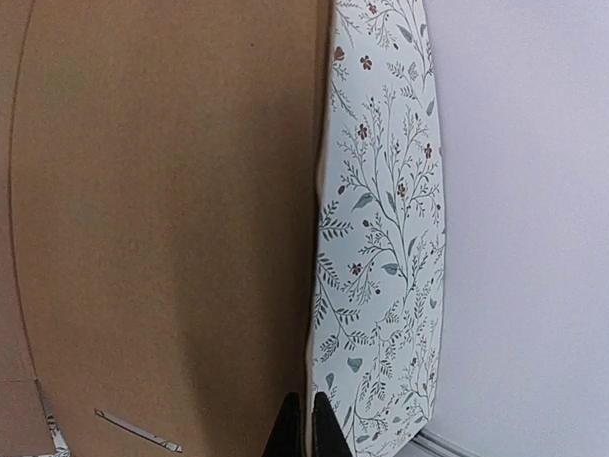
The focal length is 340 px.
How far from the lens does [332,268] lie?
1.063 feet

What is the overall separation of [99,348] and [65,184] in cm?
9.4

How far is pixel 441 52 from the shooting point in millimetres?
382

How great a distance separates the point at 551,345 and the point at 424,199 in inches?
10.65

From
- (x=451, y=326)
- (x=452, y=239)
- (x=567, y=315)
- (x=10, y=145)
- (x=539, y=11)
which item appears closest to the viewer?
(x=10, y=145)

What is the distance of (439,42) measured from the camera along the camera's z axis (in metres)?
0.379

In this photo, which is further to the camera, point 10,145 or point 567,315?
point 567,315

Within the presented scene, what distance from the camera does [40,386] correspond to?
16.2 centimetres

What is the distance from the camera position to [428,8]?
14.59 inches

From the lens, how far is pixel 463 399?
494 millimetres

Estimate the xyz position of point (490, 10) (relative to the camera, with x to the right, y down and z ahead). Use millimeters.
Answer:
(224, -262, 310)

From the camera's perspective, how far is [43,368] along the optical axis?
161 millimetres

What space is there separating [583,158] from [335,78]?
286 mm

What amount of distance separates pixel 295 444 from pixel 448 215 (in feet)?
1.442

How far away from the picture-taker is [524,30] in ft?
0.948

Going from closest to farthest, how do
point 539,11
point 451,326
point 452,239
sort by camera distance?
point 539,11 → point 452,239 → point 451,326

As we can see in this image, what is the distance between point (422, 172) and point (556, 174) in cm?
16.7

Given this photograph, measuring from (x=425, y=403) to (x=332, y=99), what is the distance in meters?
0.519

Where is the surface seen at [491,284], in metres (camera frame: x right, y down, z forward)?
(0.257, 0.077, 0.418)

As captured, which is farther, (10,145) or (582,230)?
(582,230)

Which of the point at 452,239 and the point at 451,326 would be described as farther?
the point at 451,326

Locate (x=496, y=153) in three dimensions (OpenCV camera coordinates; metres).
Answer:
(0.237, -0.093, 0.369)

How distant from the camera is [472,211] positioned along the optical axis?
1.369 ft
